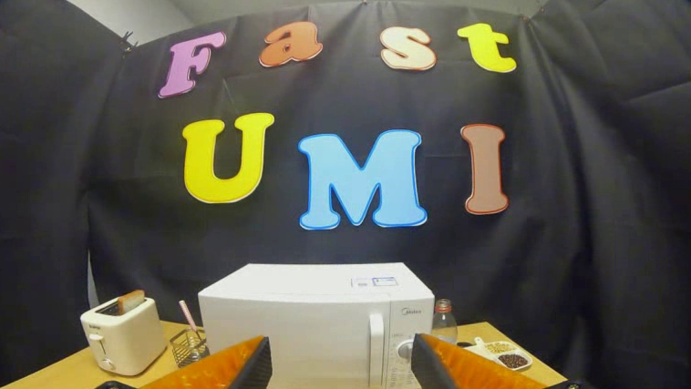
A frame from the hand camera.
Question: Depth comparison between the spot at pixel (x=243, y=236) and the spot at pixel (x=296, y=297): which is farther?
A) the spot at pixel (x=296, y=297)
B) the spot at pixel (x=243, y=236)
Answer: B

Question: Work out how far the spot at pixel (x=594, y=251) is from the camera's viewpoint.
A) 33 centimetres
B) 61 centimetres
C) 113 centimetres
Answer: B

Question: How much distance lies between the spot at pixel (x=220, y=382) and the spot at pixel (x=263, y=148), point to point?
A) 52 centimetres
B) 83 centimetres
Answer: B

Question: What is the depth value of the spot at pixel (x=461, y=293)?
A) 149 centimetres
B) 76 centimetres
Answer: B

